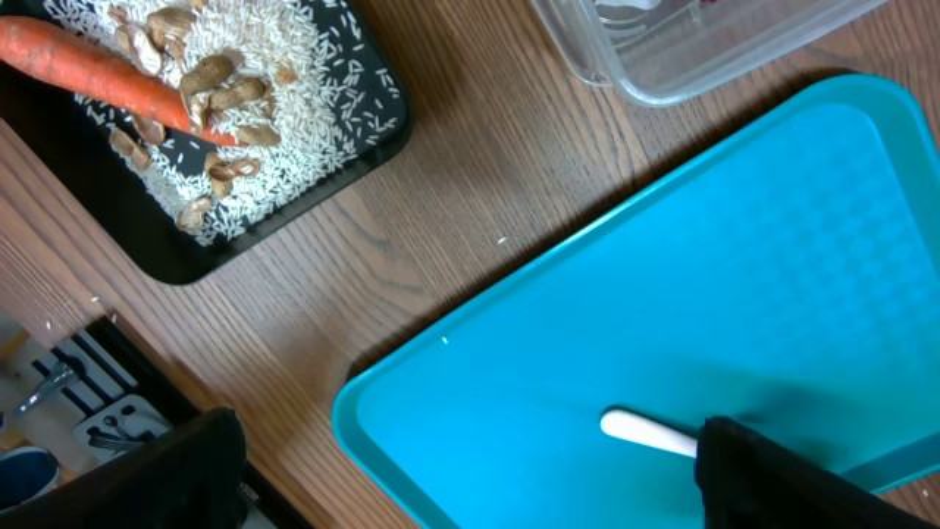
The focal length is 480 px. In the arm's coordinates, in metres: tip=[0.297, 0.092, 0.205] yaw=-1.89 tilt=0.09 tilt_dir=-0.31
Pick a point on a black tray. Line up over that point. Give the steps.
Black tray: at (40, 110)
Where the gripper would land: (472, 197)
Gap right in the image ≈ -0.249 m
Gap up in the image ≈ 0.050 m
Image right, in the arm's axes = (cos(yaw), sin(yaw)) = (cos(-1.89), sin(-1.89)) = (-0.314, -0.949)
Image up, in the arm's axes = (-sin(yaw), cos(yaw)) = (0.949, -0.314)
Move = gap right × image right + gap up × image up = -0.249 × (-0.314, -0.949) + 0.050 × (0.949, -0.314) = (0.126, 0.221) m
New position = tip + move = (0.297, 0.092) + (0.126, 0.221) = (0.423, 0.313) m
Distance to move = √(0.126² + 0.221²) = 0.254 m
Lined up already (within 0.02 m)? 0.254 ≥ 0.02, so no
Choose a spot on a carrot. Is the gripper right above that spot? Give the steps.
Carrot: at (53, 56)
Where the gripper would land: (472, 197)
Gap right in the image ≈ -0.218 m
Gap up in the image ≈ 0.079 m
Image right, in the arm's axes = (cos(yaw), sin(yaw)) = (cos(-1.89), sin(-1.89)) = (-0.314, -0.949)
Image up, in the arm's axes = (-sin(yaw), cos(yaw)) = (0.949, -0.314)
Move = gap right × image right + gap up × image up = -0.218 × (-0.314, -0.949) + 0.079 × (0.949, -0.314) = (0.143, 0.182) m
New position = tip + move = (0.297, 0.092) + (0.143, 0.182) = (0.440, 0.274) m
Distance to move = √(0.143² + 0.182²) = 0.231 m
Lined up (within 0.02 m)? 0.231 ≥ 0.02, so no
